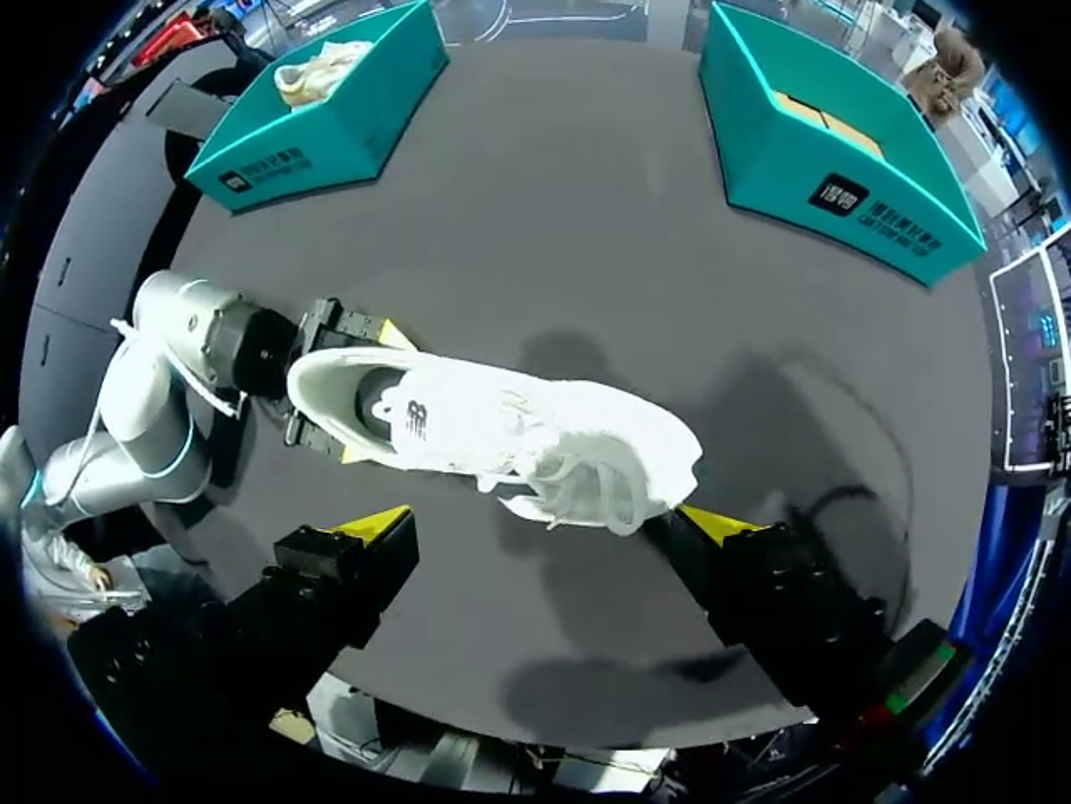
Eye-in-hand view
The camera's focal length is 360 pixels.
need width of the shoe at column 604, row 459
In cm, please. 7.7 centimetres.
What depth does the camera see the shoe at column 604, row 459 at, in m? 0.209 metres.
